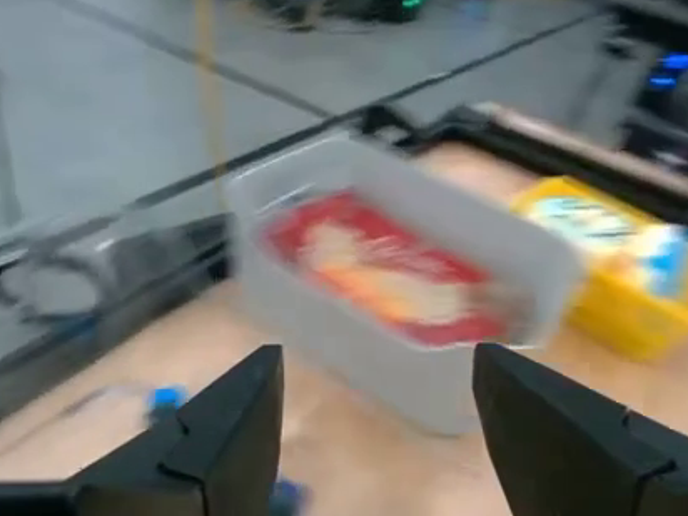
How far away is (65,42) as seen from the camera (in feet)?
9.521

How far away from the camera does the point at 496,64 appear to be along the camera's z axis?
12.864 feet

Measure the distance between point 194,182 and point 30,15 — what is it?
2.098 m

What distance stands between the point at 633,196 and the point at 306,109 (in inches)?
90.36

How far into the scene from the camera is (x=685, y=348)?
1.331 feet

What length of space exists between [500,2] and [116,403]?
599.1 cm

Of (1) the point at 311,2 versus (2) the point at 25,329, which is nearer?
(2) the point at 25,329

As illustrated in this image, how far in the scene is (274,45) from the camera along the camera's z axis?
3.422 meters

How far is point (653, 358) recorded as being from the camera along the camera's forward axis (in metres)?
0.379

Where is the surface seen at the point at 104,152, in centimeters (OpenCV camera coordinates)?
(-92.7, -40.6, 206.0)

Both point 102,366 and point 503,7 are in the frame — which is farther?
point 503,7

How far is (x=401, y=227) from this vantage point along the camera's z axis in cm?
39.1

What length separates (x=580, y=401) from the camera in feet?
0.258

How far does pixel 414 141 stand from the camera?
1.914 feet

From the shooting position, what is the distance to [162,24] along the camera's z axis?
3404 millimetres

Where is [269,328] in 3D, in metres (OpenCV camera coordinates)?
(-0.047, 0.044, 0.341)

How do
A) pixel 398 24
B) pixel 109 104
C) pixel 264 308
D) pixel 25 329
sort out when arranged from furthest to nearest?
pixel 398 24 → pixel 109 104 → pixel 264 308 → pixel 25 329

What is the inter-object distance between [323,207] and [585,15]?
609.0 cm

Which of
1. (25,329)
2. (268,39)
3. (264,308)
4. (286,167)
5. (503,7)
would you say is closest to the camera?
(25,329)

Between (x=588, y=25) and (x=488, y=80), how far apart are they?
8.222ft

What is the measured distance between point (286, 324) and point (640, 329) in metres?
0.239

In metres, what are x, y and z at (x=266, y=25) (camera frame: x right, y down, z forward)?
(-0.536, -1.593, 3.715)

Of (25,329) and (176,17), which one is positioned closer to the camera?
(25,329)
